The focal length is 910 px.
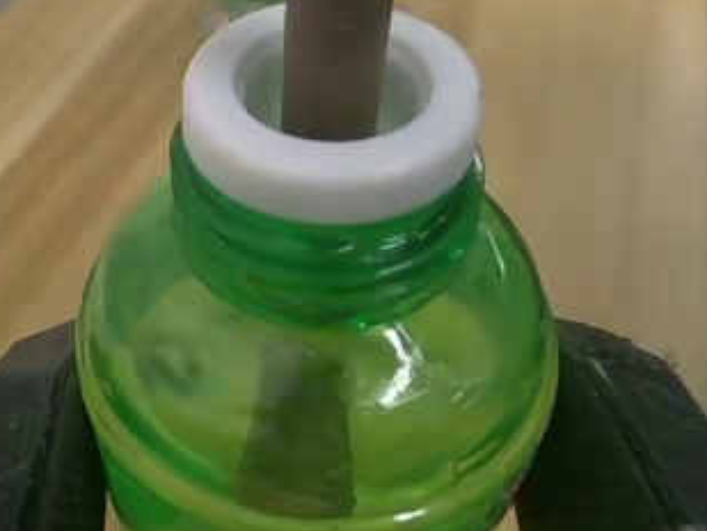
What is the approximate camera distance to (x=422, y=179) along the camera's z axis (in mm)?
62

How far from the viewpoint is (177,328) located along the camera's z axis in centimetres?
6.9

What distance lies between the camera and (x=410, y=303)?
68 mm

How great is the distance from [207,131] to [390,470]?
2.9 cm

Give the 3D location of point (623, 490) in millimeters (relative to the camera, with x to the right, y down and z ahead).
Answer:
(20, 17, 70)

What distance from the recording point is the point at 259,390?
68 mm

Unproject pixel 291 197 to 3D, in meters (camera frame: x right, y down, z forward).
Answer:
(-0.004, -0.004, 0.060)

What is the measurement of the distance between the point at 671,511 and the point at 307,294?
2.9 centimetres

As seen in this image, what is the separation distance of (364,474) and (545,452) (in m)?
0.02

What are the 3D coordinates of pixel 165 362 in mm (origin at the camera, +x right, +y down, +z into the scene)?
(-15, 8, 69)

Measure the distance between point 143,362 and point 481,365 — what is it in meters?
0.03

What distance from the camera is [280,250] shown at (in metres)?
0.06

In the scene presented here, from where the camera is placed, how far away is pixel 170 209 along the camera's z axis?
70 mm

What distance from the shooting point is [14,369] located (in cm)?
7.4

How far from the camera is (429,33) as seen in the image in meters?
0.07

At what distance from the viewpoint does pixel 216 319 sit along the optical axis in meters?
0.07

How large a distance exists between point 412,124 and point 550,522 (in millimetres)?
40
